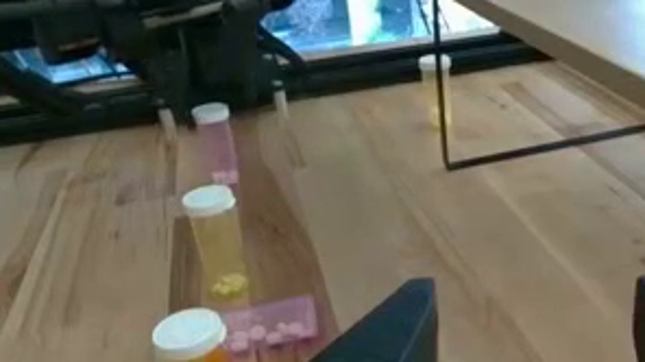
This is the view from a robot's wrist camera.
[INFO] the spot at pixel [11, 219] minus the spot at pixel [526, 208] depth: 4.0 inches
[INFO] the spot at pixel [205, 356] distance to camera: 11.4 inches
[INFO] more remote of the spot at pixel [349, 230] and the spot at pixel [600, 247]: The spot at pixel [349, 230]
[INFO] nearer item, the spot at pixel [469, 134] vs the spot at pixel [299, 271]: The spot at pixel [299, 271]
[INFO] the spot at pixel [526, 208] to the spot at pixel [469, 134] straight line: 5.6 inches
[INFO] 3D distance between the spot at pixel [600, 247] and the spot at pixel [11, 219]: 16.4 inches
